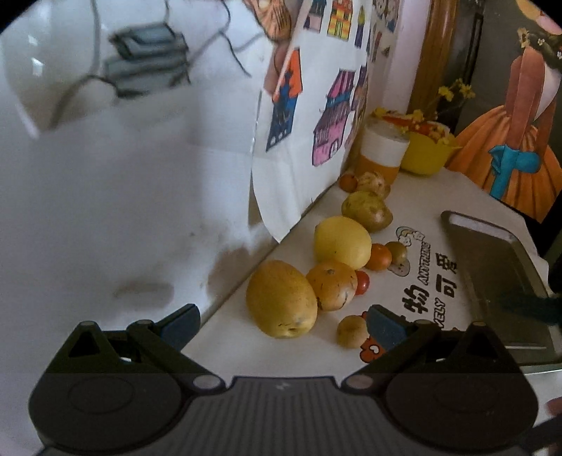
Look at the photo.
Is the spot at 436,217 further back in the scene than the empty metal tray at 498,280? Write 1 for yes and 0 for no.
1

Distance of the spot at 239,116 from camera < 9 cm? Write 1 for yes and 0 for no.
0

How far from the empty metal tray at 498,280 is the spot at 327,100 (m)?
That's roughly 0.349 m.

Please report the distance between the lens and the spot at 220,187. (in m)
The spot at 220,187 sits about 0.157 m away.

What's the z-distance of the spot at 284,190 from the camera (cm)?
22.1 cm, roughly.

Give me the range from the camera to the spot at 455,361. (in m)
The camera is 0.061 m from the spot at 455,361.

